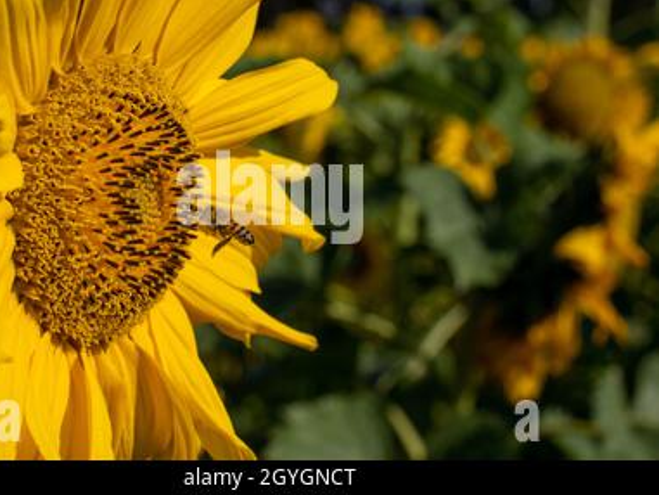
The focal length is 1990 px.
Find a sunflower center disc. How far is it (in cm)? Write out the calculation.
Pixel: (99, 203)
Edges: (78, 348), (123, 57)
Apparent span = sqrt((123 - 78)^2 + (348 - 57)^2) = 294 px
Real span: about 9.0 cm
Distance = focal length * real span / apparent span = 1990 * 9.0 / 294 = 60.9 cm
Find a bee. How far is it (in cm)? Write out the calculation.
Pixel: (229, 232)
Edges: (211, 222), (251, 244)
Apparent span = sqrt((251 - 211)^2 + (244 - 222)^2) = 46 px
Real span: about 1.5 cm
Distance = focal length * real span / apparent span = 1990 * 1.5 / 46 = 64.9 cm
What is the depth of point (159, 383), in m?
0.636
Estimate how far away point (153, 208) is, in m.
0.619
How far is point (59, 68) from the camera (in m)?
0.599
